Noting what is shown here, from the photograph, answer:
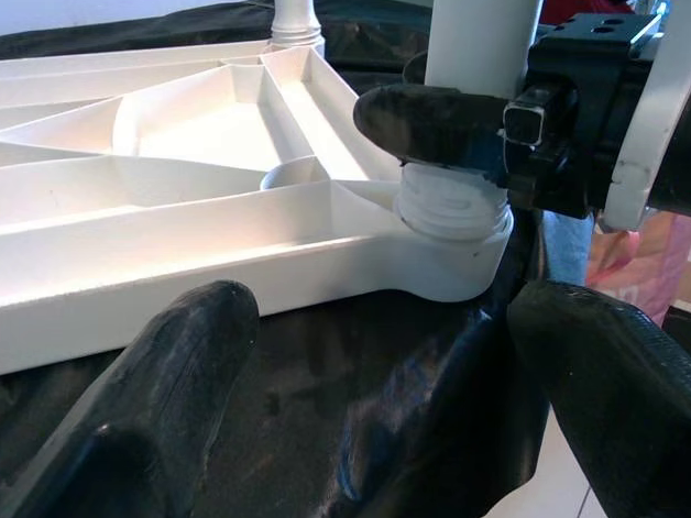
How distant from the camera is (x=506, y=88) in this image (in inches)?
5.75

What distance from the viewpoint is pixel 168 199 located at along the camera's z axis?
23.2cm

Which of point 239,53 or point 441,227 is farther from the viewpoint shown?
point 239,53

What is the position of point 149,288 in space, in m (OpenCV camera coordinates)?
(-0.074, 0.011, 0.169)

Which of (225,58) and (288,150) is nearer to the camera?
(288,150)

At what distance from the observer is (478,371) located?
19.0 cm

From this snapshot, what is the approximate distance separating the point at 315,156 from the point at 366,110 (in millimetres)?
75

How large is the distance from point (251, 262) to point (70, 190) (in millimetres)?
122

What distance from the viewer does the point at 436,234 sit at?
183 millimetres

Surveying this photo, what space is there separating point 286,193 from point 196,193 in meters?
0.054

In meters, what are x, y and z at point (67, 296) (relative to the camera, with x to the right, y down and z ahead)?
(-0.099, 0.013, 0.158)

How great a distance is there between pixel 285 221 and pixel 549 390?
15.4cm

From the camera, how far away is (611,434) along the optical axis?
0.068m

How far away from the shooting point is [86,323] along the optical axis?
16.7 centimetres

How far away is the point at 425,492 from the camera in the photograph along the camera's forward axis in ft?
0.549

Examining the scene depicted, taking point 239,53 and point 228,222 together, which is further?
point 239,53

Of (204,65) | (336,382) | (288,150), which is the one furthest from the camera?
(204,65)

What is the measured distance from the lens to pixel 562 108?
12.5 cm

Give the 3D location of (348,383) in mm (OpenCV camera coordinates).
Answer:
(1, 48, 171)

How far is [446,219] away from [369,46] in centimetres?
34.6

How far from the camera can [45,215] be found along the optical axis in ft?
0.752

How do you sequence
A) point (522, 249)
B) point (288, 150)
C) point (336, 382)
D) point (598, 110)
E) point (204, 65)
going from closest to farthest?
point (598, 110)
point (336, 382)
point (522, 249)
point (288, 150)
point (204, 65)

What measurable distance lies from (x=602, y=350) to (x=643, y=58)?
3.42 inches
